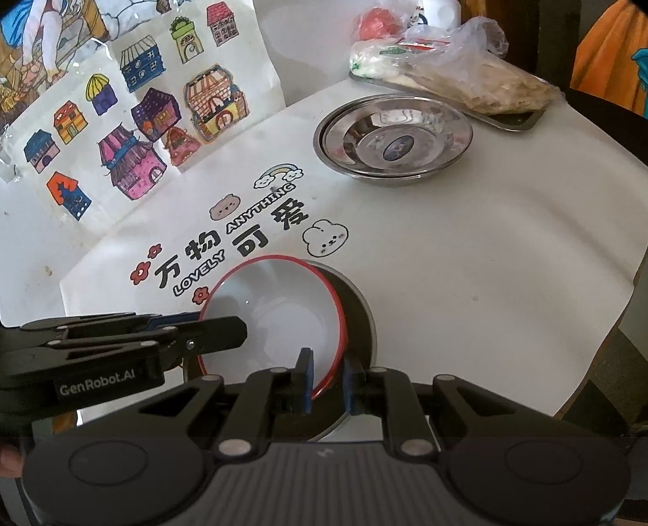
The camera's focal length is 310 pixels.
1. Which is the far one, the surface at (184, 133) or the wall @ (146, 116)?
The surface at (184, 133) is the more distant one.
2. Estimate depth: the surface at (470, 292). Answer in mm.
It's about 216mm away.
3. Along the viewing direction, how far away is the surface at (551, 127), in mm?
About 296mm from the camera.
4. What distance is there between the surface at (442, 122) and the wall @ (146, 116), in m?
Just about 0.359m.
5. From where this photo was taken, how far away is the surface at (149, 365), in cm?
About 10.6cm.
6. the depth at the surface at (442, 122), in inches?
Looks like 11.8in.
